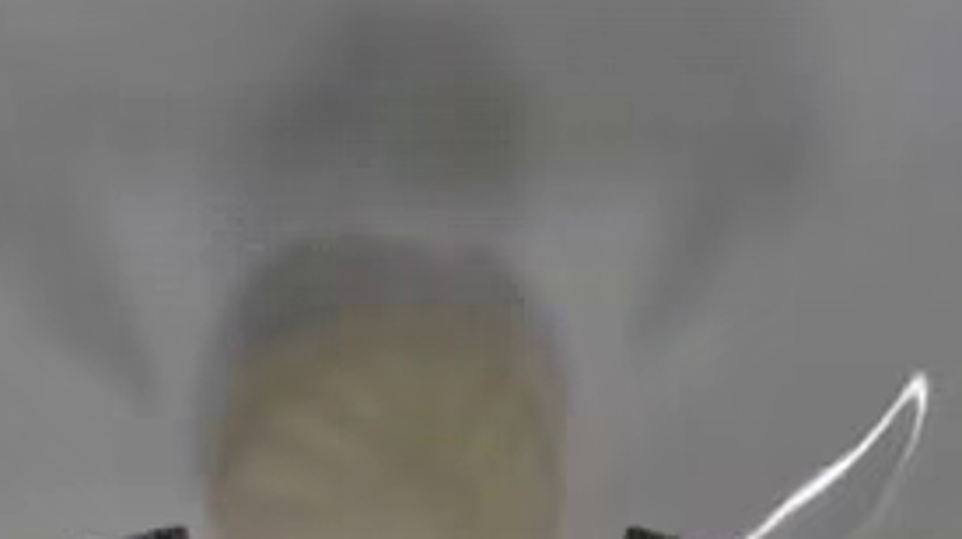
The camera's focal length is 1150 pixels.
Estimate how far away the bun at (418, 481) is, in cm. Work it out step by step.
True size ≈ 8.4 cm
Edge pixels: (215, 481), (557, 481)
Size in pixels = 557 - 215 = 342 px
Distance = focal length · true size / size in pixels = 1150 · 8.4 / 342 = 28.2 cm
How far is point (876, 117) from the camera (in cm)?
28.9
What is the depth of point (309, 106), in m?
0.271
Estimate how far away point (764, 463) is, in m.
0.291
